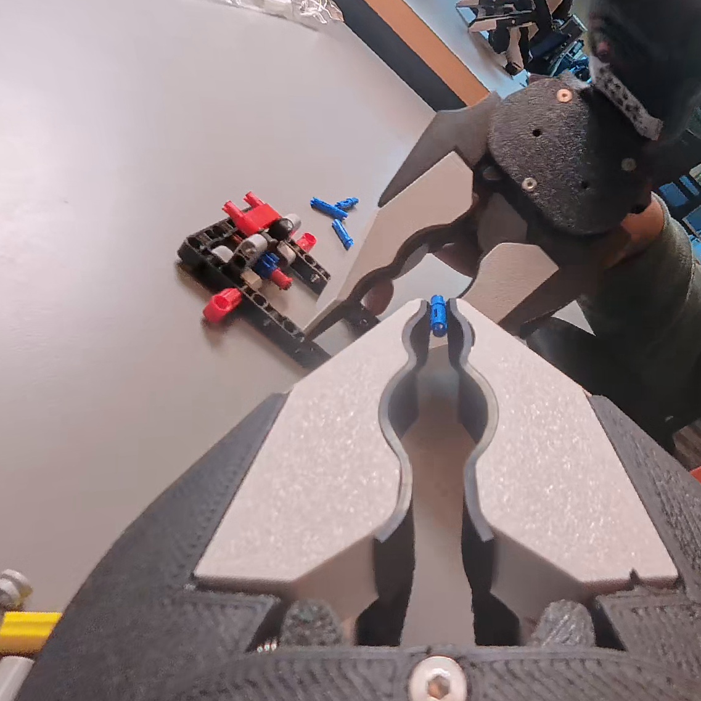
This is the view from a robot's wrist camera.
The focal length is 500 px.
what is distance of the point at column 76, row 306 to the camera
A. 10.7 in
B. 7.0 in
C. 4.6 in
B. 7.0 in

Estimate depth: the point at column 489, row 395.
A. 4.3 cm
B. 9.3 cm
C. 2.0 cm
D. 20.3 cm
B. 9.3 cm

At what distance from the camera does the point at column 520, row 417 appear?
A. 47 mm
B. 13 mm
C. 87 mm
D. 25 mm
C. 87 mm

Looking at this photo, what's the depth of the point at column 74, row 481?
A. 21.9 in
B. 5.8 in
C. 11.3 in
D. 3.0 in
B. 5.8 in

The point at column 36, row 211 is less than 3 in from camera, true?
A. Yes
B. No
B. No

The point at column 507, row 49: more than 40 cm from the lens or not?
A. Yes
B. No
A. Yes

